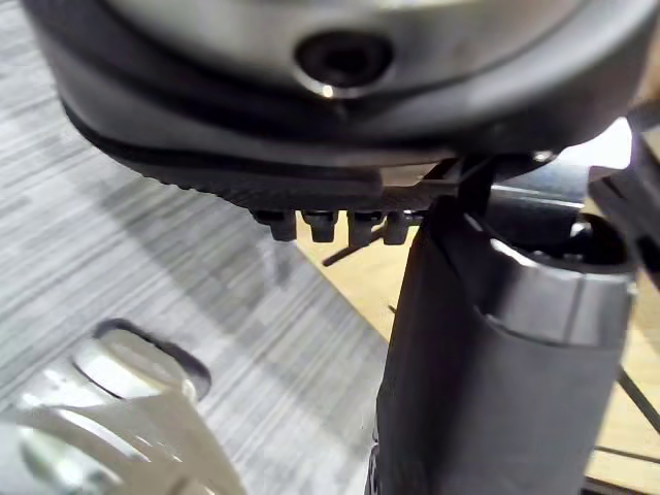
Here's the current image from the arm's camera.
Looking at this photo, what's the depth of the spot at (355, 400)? 28.3 inches
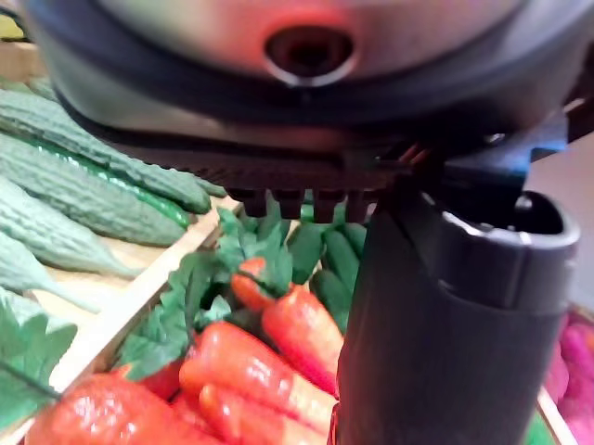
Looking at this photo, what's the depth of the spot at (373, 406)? 2.4 inches
